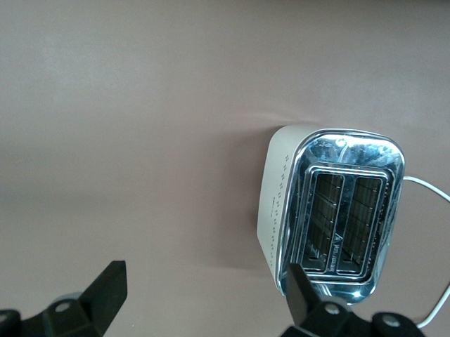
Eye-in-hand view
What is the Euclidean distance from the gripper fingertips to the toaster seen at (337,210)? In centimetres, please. 26.1
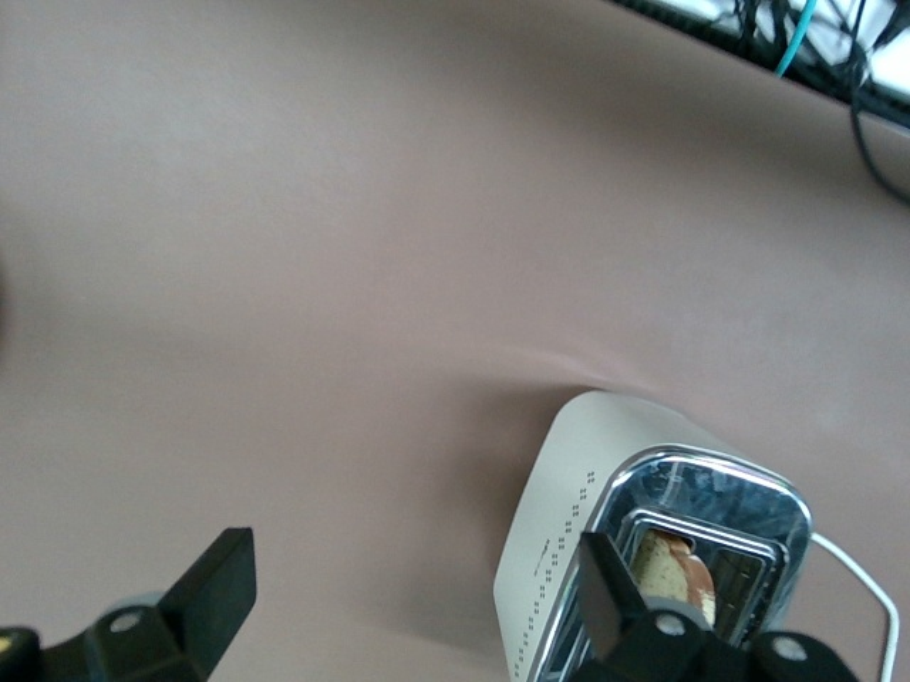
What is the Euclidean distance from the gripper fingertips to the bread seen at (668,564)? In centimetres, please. 25.1
